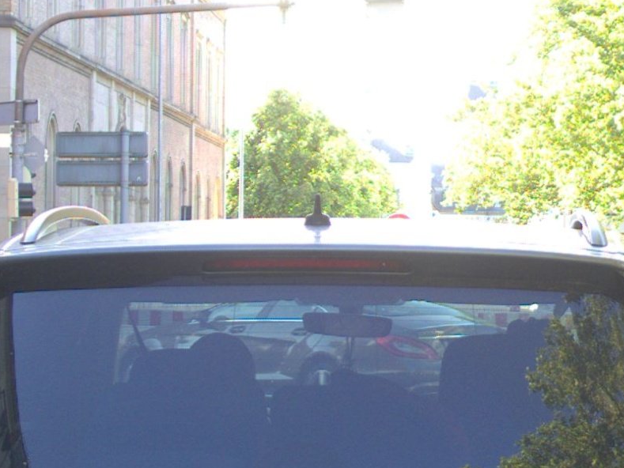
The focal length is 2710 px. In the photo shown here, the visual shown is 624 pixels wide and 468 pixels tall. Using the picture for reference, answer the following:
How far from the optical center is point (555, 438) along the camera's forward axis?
4487 mm

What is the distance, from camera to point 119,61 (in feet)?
195

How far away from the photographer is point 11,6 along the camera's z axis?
49390mm

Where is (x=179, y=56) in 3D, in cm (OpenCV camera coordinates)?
(-350, -464, 7194)

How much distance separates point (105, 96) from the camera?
58.6 meters

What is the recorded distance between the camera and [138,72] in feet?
205

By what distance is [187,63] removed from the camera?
237 ft

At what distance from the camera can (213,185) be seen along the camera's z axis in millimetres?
79007

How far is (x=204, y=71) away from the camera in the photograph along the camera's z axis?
251 feet

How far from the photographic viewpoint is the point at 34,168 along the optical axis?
49781 millimetres
